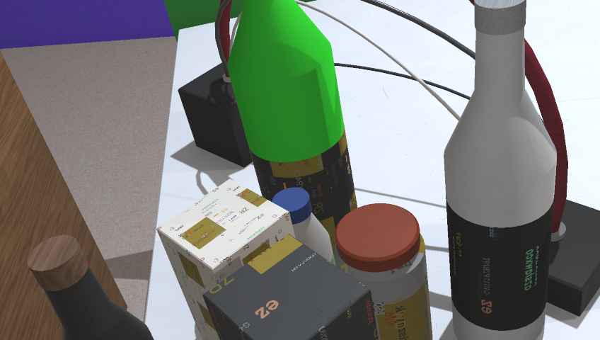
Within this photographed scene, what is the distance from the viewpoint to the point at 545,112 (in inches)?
19.93

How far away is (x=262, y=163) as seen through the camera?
1.824 feet

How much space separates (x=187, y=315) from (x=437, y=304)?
0.798ft

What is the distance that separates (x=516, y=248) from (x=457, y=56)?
555 mm

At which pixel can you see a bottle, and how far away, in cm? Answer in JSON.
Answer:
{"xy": [499, 190], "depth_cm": 42.3}

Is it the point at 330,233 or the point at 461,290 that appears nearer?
the point at 461,290

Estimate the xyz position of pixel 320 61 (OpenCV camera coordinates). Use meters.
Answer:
(0.016, -0.085, 0.505)

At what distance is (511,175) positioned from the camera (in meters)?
0.418

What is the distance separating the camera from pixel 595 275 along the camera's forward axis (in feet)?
1.789

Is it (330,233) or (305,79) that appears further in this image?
(330,233)

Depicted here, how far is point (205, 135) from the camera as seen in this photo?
0.842m

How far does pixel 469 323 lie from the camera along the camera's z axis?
0.520 meters

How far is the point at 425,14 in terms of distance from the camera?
108.9 cm

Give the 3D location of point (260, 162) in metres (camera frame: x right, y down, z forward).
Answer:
(-0.034, -0.006, 0.558)

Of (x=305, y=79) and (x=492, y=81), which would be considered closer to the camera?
(x=492, y=81)

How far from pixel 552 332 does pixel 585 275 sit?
2.21 inches

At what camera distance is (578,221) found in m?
0.593

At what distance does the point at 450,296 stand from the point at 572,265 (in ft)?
0.360
